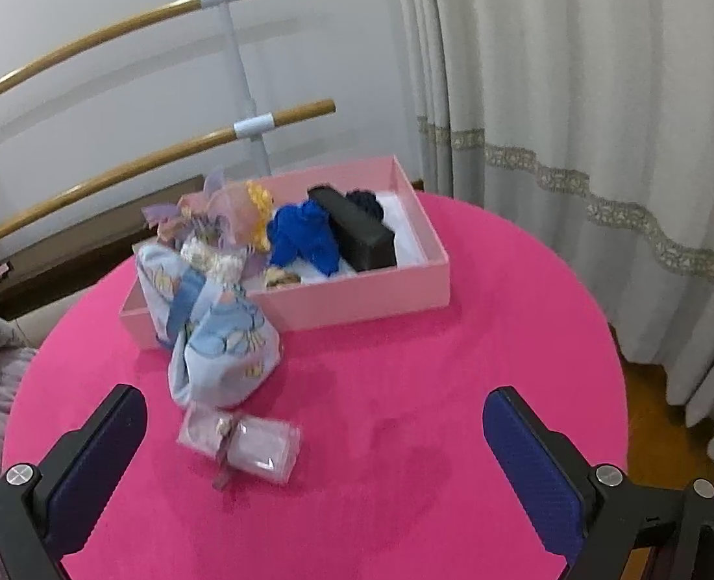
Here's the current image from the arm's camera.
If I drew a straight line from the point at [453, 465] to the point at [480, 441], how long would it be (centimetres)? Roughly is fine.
2 centimetres
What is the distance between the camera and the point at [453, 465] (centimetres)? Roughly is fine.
22 centimetres
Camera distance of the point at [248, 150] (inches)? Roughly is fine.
59 inches
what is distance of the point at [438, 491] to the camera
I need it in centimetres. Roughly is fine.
21 centimetres
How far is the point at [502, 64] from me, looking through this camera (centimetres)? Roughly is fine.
101 centimetres
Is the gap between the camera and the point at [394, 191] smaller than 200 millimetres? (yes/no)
no
